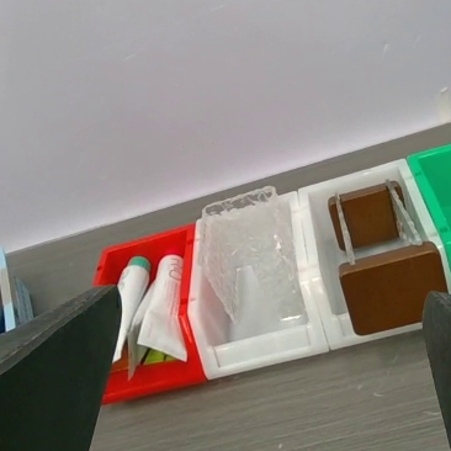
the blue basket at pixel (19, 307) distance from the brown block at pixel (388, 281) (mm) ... 456
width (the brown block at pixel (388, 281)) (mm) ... 78
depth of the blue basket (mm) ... 633
